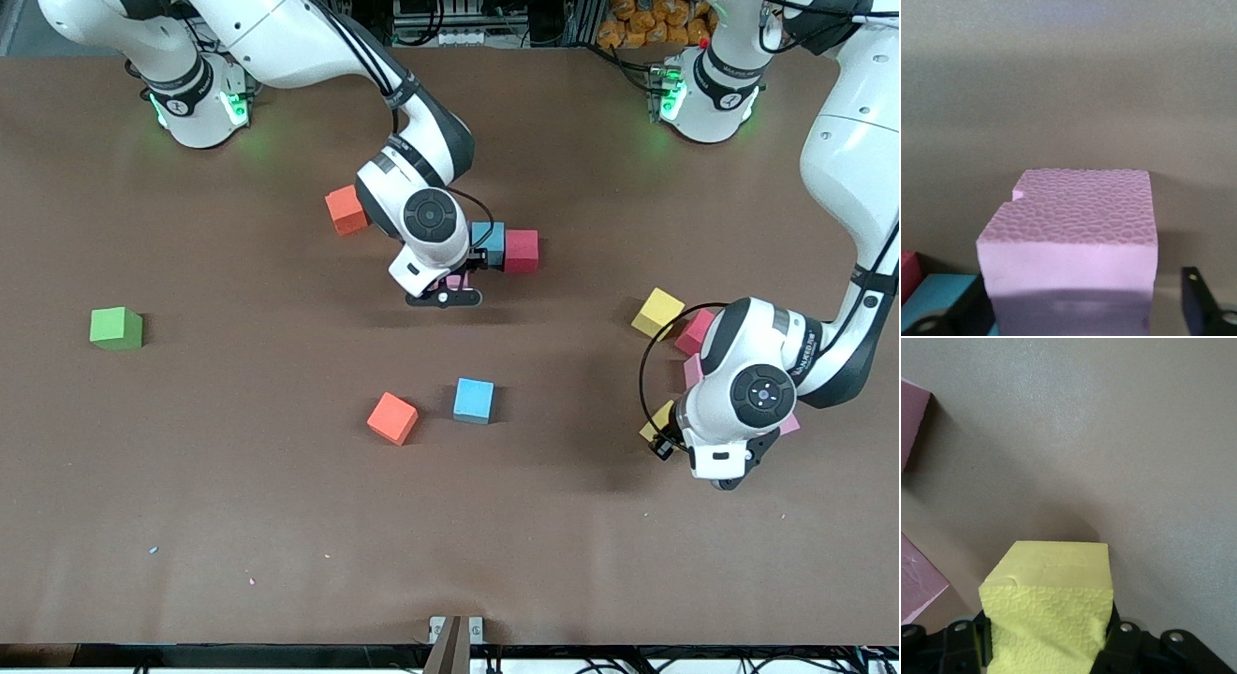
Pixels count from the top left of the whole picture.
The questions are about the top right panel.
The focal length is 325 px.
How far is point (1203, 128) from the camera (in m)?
0.148
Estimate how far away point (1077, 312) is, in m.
0.115
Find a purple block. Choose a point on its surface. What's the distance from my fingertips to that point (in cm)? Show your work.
Where the fingertips would meet: at (1091, 273), depth ~ 16.4 cm
Purple block: at (1070, 239), depth ~ 10.6 cm
Ahead = object depth - fingertip depth = 10.6 - 16.4 = -5.8 cm
Right of the fingertips ~ -0.3 cm
Down from the fingertips ~ -3.2 cm
Straight-line distance = sqrt(ahead**2 + right**2 + down**2) = sqrt((-5.8)**2 + (-0.3)**2 + (-3.2)**2) = 6.6 cm
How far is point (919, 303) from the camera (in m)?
0.163
